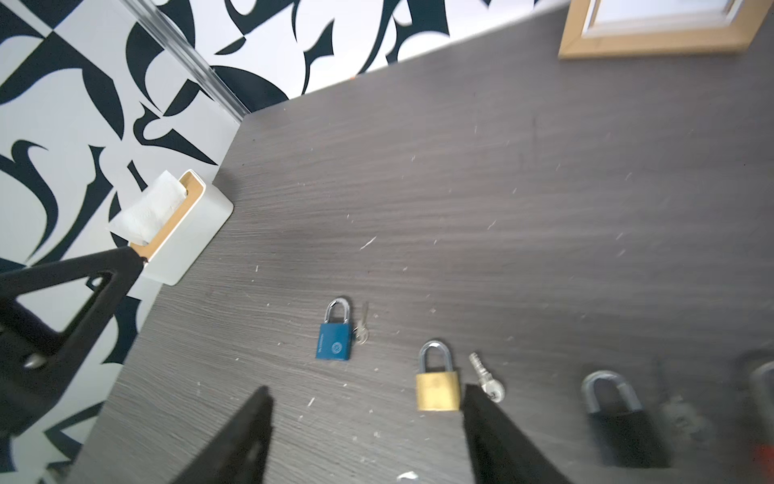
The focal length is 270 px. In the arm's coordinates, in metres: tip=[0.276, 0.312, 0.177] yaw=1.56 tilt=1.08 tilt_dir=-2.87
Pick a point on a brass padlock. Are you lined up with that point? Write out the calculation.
Brass padlock: at (437, 388)
Going straight down, the gripper lands at: (460, 410)
Gap right in the image ≈ -0.016 m
Gap up in the image ≈ 0.015 m
Image right, in the arm's axes = (cos(yaw), sin(yaw)) = (cos(1.56), sin(1.56)) = (0.011, 1.000)
Image up, in the arm's axes = (-sin(yaw), cos(yaw)) = (-1.000, 0.011)
Move = gap right × image right + gap up × image up = -0.016 × (0.011, 1.000) + 0.015 × (-1.000, 0.011) = (-0.015, -0.016) m
Target = tip + move = (0.276, 0.312) + (-0.015, -0.016) = (0.261, 0.296) m
Distance to move = √((-0.015)² + (-0.016)²) = 0.022 m
Lined up (within 0.02 m)? 0.022 ≥ 0.02, so no
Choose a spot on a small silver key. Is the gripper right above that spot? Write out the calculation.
Small silver key: at (363, 328)
Going straight down, the gripper lands at: (460, 410)
Gap right in the image ≈ -0.091 m
Gap up in the image ≈ 0.074 m
Image right, in the arm's axes = (cos(yaw), sin(yaw)) = (cos(1.56), sin(1.56)) = (0.011, 1.000)
Image up, in the arm's axes = (-sin(yaw), cos(yaw)) = (-1.000, 0.011)
Move = gap right × image right + gap up × image up = -0.091 × (0.011, 1.000) + 0.074 × (-1.000, 0.011) = (-0.075, -0.090) m
Target = tip + move = (0.276, 0.312) + (-0.075, -0.090) = (0.201, 0.222) m
Distance to move = √((-0.075)² + (-0.090)²) = 0.117 m
Lined up (within 0.02 m)? 0.117 ≥ 0.02, so no
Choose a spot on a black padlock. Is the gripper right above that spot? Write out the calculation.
Black padlock: at (624, 426)
Going straight down, the gripper lands at: (460, 410)
Gap right in the image ≈ 0.099 m
Gap up in the image ≈ -0.010 m
Image right, in the arm's axes = (cos(yaw), sin(yaw)) = (cos(1.56), sin(1.56)) = (0.011, 1.000)
Image up, in the arm's axes = (-sin(yaw), cos(yaw)) = (-1.000, 0.011)
Move = gap right × image right + gap up × image up = 0.099 × (0.011, 1.000) + (-0.010) × (-1.000, 0.011) = (0.011, 0.099) m
Target = tip + move = (0.276, 0.312) + (0.011, 0.099) = (0.287, 0.411) m
Distance to move = √(0.011² + 0.099²) = 0.100 m
Lined up (within 0.02 m)? 0.100 ≥ 0.02, so no
